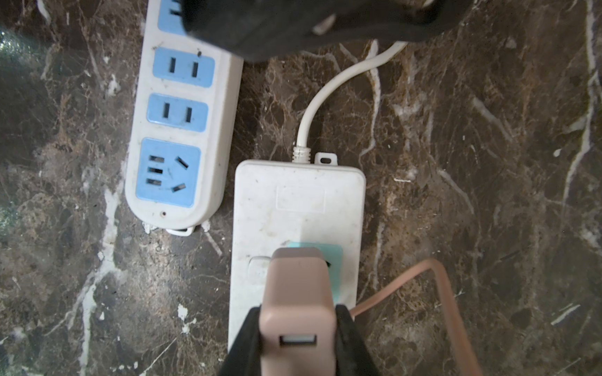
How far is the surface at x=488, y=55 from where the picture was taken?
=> Approximately 0.169 m.
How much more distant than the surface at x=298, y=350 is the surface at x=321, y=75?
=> Approximately 0.086 m.
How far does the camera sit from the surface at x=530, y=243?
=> Approximately 0.182 m.
